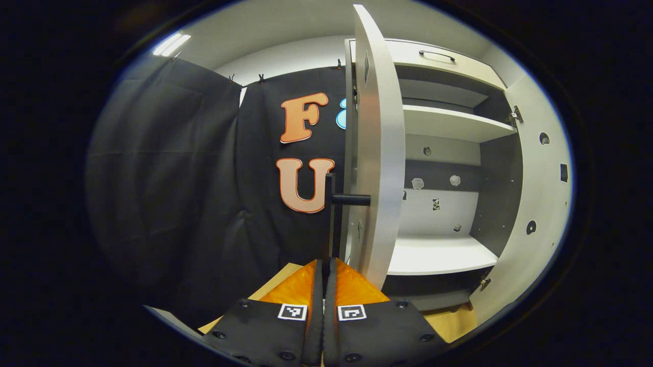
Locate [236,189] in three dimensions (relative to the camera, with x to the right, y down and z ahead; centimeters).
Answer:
(-33.7, 1.9, 55.0)

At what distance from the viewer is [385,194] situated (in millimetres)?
82

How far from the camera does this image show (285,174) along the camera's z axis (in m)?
0.477

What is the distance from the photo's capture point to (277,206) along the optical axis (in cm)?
51.6

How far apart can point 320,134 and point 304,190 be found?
7.35 inches

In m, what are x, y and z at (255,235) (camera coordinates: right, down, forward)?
(-0.264, 0.214, 0.545)

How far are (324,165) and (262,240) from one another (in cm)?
38.2

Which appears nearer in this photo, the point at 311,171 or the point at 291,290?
the point at 291,290

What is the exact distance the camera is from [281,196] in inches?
19.79

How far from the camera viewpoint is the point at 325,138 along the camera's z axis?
42.5cm

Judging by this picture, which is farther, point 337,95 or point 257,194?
point 257,194

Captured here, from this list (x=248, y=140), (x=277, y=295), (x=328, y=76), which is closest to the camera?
(x=277, y=295)

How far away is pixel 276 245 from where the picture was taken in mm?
541

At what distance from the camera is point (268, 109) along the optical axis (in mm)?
474

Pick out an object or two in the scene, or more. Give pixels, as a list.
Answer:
- black cloth wall (178, 178)
- pale grey double-door shoe cabinet (449, 122)

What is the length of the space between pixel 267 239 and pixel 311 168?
1.113 ft

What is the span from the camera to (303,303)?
64 mm

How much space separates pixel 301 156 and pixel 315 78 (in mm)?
290
